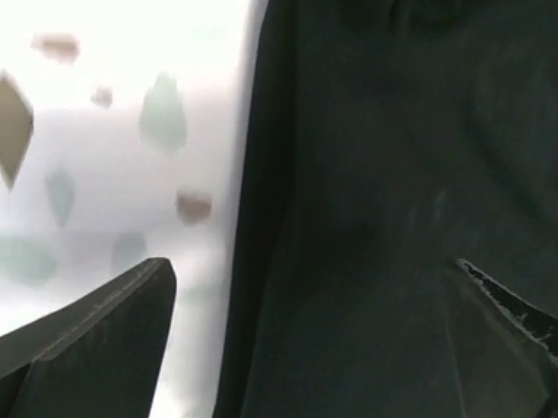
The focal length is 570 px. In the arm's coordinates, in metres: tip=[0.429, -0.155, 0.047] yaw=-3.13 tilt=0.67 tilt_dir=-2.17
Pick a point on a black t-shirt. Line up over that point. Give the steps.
Black t-shirt: at (525, 75)
Spot straight below the gripper: (268, 227)
Error right in the picture: about 0.089 m
Error up in the picture: about 0.042 m
Picture right, in the arm's axes = (cos(yaw), sin(yaw)) = (cos(-3.13), sin(-3.13)) = (-1.000, -0.012)
Picture up, in the arm's axes = (-sin(yaw), cos(yaw)) = (0.012, -1.000)
Move = error right * picture right + error up * picture up = 0.089 * (-1.000, -0.012) + 0.042 * (0.012, -1.000) = (-0.088, -0.043) m
Target = tip + move = (0.429, -0.155) + (-0.088, -0.043) = (0.341, -0.198) m
Distance to move = sqrt((-0.088)^2 + (-0.043)^2) = 0.098 m
Already lined up (within 0.02 m)? 0.098 >= 0.02, so no
